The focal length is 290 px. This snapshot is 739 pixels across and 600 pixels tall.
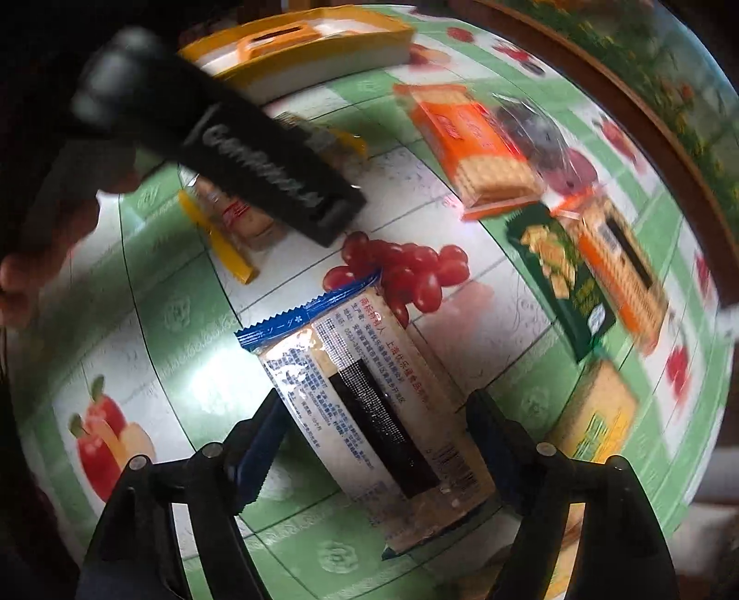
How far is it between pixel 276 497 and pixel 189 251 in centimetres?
12.7

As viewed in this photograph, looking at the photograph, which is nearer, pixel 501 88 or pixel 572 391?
pixel 572 391

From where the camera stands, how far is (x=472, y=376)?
0.393 ft

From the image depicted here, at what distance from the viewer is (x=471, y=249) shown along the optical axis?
0.441 ft

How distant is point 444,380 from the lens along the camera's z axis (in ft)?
0.39

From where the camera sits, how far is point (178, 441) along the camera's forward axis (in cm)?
10.0

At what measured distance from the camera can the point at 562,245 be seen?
0.438 feet

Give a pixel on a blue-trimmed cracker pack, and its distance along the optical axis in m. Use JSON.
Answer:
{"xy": [369, 406], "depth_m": 0.092}

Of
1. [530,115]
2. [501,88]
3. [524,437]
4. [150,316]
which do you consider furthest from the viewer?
[501,88]

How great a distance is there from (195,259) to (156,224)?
0.05 metres

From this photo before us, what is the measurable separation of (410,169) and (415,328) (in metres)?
0.09

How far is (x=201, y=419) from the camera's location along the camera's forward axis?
104 millimetres

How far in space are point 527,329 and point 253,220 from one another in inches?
5.48

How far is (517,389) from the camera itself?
12.0 cm

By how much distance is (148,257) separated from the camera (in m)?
0.12

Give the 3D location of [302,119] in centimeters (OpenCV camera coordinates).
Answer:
(-4.3, -11.2, 12.9)

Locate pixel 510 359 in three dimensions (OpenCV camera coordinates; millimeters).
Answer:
(63, 20, 123)

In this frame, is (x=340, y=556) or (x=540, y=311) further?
(x=540, y=311)
